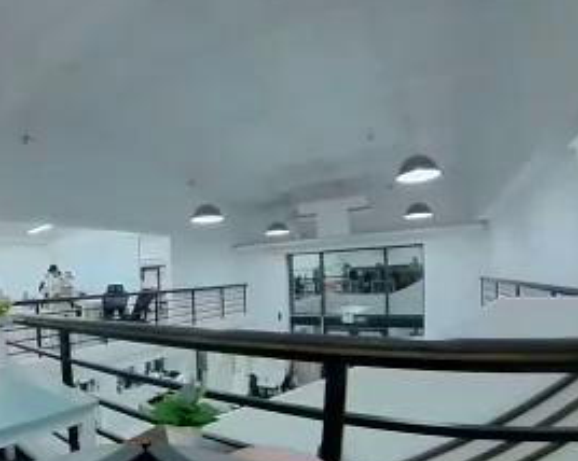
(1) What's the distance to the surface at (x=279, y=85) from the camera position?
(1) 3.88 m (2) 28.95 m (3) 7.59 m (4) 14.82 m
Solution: 1
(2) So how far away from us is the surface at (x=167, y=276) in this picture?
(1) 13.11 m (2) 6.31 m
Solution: 2
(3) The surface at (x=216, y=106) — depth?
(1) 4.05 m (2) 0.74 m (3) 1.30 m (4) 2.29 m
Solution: 1
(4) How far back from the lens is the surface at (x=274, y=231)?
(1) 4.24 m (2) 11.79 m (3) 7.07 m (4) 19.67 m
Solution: 3
